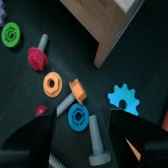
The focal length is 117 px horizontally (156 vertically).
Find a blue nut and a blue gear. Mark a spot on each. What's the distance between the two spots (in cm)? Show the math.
Blue nut: pixel (78, 116), depth ~ 17.1 cm
Blue gear: pixel (126, 99), depth ~ 17.1 cm
Gap in the image plane ~ 7.3 cm
Depth gap = 17.1 - 17.1 = 0.0 cm
Distance = sqrt(gap in the image plane**2 + depth gap**2) = sqrt(7.3**2 + 0.0**2) = 7.3 cm
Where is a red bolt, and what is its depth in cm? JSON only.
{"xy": [35, 54], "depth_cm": 15.3}
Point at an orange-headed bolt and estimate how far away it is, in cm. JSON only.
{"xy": [78, 90], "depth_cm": 14.9}
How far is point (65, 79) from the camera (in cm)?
17.6
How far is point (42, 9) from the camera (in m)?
0.18
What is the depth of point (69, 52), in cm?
17.8
